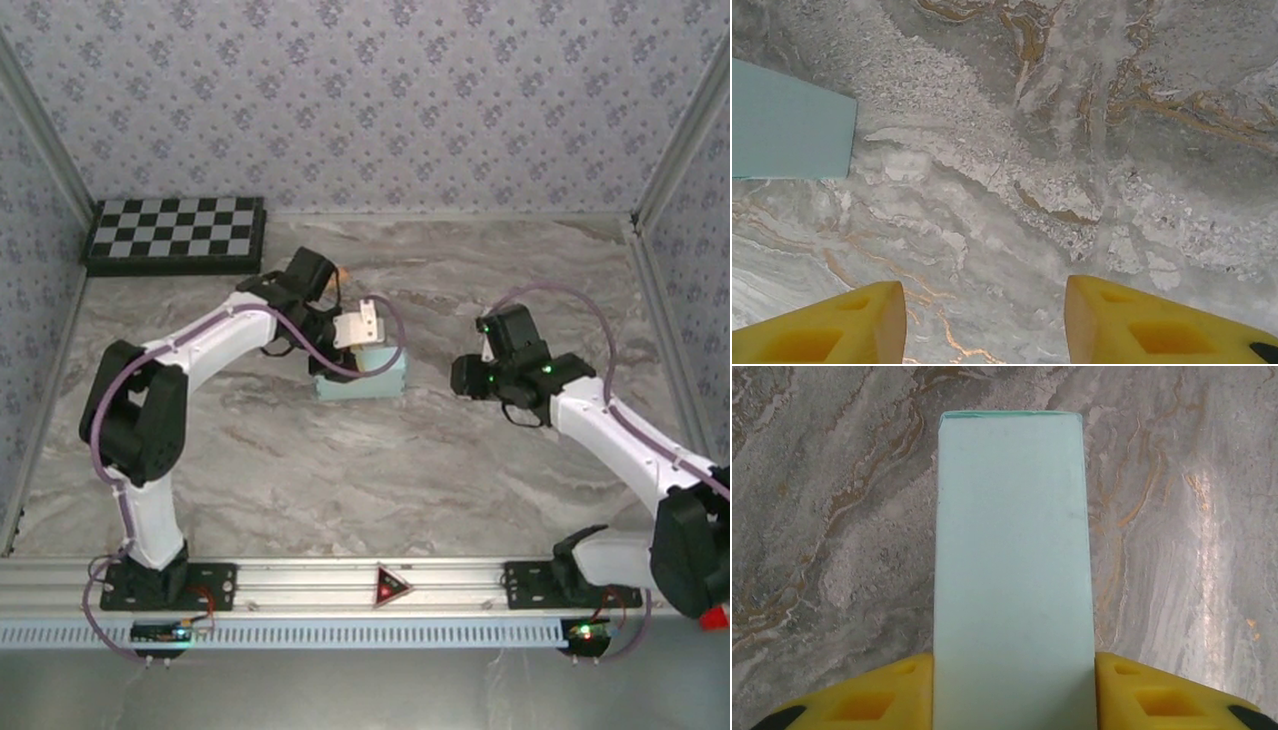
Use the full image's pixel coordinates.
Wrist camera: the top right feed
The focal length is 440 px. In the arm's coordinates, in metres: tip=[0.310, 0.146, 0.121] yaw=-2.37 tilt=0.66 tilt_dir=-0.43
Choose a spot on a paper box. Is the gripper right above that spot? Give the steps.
Paper box: at (746, 115)
Going straight down, the gripper lands at: (1047, 251)
Error right in the image ≈ -0.098 m
Error up in the image ≈ 0.055 m
Image right, in the arm's axes = (cos(yaw), sin(yaw)) = (cos(-2.37), sin(-2.37)) = (-0.717, -0.697)
Image up, in the arm's axes = (-sin(yaw), cos(yaw)) = (0.697, -0.717)
Move = error right · image right + error up · image up = -0.098 · (-0.717, -0.697) + 0.055 · (0.697, -0.717) = (0.109, 0.029) m
Goal = tip + move = (0.310, 0.146) + (0.109, 0.029) = (0.419, 0.175) m
Length of the move = √(0.109² + 0.029²) = 0.113 m
Lined up (within 0.02 m)? 0.113 ≥ 0.02, so no
